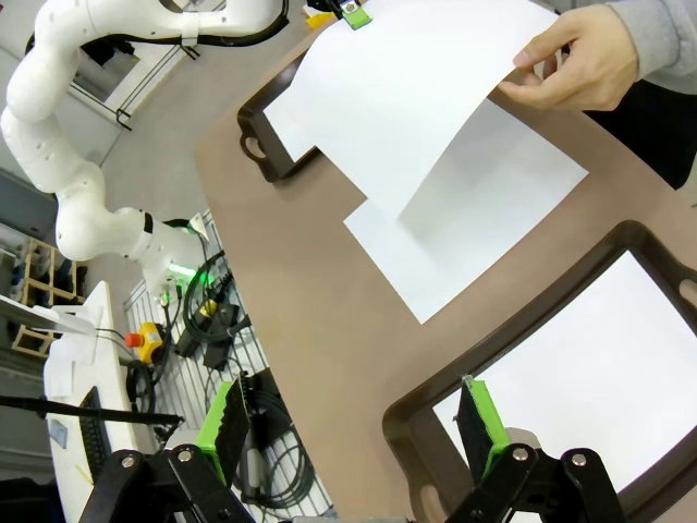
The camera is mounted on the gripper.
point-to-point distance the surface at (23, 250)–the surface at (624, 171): 151.9 inches
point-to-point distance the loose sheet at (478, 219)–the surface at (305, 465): 20.0 inches
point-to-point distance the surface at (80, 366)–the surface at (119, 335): 9.0 inches
